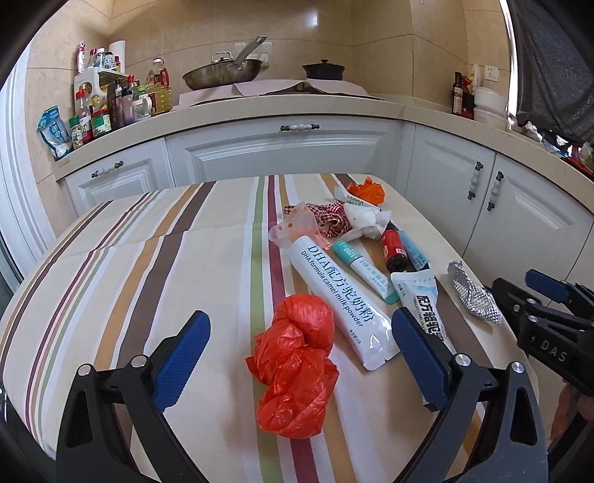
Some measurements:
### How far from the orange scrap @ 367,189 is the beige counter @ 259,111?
417 mm

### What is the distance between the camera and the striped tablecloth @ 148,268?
230 mm

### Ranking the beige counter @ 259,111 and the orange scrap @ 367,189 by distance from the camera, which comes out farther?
the beige counter

